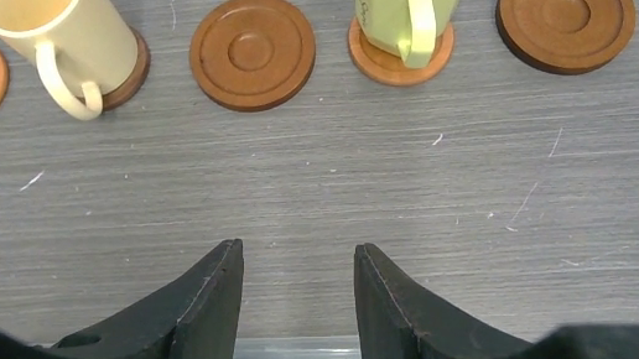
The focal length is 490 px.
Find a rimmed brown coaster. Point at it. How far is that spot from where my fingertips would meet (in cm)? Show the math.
Where the fingertips would meet: pixel (297, 252), depth: about 14.9 cm
Rimmed brown coaster: pixel (565, 11), depth: about 40.7 cm
Forward = object depth - fingertip depth = 40.7 - 14.9 = 25.8 cm
Right of the fingertips: about 22.2 cm
Down from the fingertips: about -17.1 cm
Distance = sqrt(forward^2 + right^2 + down^2) = sqrt(25.8^2 + 22.2^2 + (-17.1)^2) = 38.1 cm
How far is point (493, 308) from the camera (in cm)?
35.5
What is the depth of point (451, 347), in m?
0.067
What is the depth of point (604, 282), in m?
0.353
